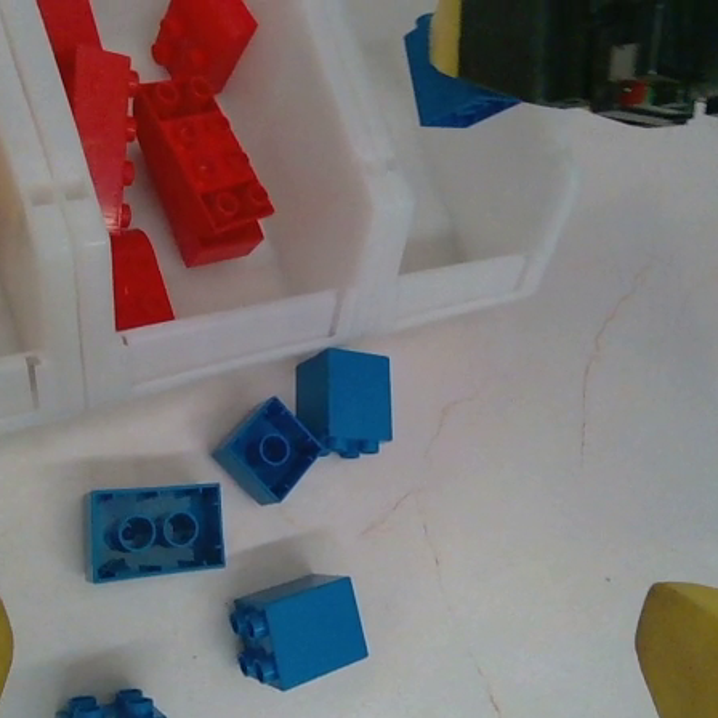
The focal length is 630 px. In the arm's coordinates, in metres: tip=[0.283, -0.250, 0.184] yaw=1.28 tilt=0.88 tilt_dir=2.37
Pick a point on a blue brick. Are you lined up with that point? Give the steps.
Blue brick: at (270, 452)
Spot straight below the gripper: (101, 595)
Gap right in the picture ≈ 0.061 m
Gap up in the picture ≈ 0.056 m
Picture right, in the arm's axes = (cos(yaw), sin(yaw)) = (cos(1.28), sin(1.28)) = (0.287, 0.958)
Picture up, in the arm's axes = (-sin(yaw), cos(yaw)) = (-0.958, 0.287)
Move = gap right * picture right + gap up * picture up = 0.061 * (0.287, 0.958) + 0.056 * (-0.958, 0.287) = (-0.036, 0.075) m
Goal = tip + move = (0.283, -0.250) + (-0.036, 0.075) = (0.247, -0.175) m
Distance to move = sqrt((-0.036)^2 + 0.075^2) = 0.083 m
Lined up (within 0.02 m)? 0.083 >= 0.02, so no
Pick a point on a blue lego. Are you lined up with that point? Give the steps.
Blue lego: at (298, 629)
Spot straight below the gripper: (101, 595)
Gap right in the picture ≈ 0.066 m
Gap up in the picture ≈ -0.012 m
Picture right, in the arm's axes = (cos(yaw), sin(yaw)) = (cos(1.28), sin(1.28)) = (0.287, 0.958)
Picture up, in the arm's axes = (-sin(yaw), cos(yaw)) = (-0.958, 0.287)
Move = gap right * picture right + gap up * picture up = 0.066 * (0.287, 0.958) + (-0.012) * (-0.958, 0.287) = (0.030, 0.060) m
Goal = tip + move = (0.283, -0.250) + (0.030, 0.060) = (0.313, -0.190) m
Distance to move = sqrt(0.030^2 + 0.060^2) = 0.067 m
Lined up (within 0.02 m)? 0.067 >= 0.02, so no
